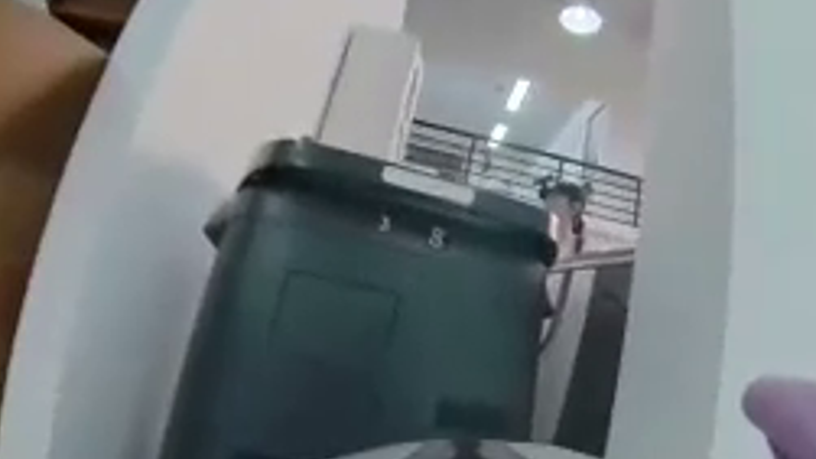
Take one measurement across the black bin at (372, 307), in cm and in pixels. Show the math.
True span: about 49.8 cm
Edge pixels: (202, 306), (533, 377)
Span in the image = sqrt((533 - 202)^2 + (377 - 306)^2) = 339 px
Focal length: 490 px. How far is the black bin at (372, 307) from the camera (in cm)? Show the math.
Depth = focal length * true span / span in the image = 490 * 49.8 / 339 = 72.0 cm
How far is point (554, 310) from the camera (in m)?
1.109
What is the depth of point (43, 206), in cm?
68.0
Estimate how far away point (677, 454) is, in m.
0.468
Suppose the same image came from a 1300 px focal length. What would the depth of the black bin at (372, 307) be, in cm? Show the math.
Depth = focal length * true span / span in the image = 1300 * 49.8 / 339 = 191.0 cm
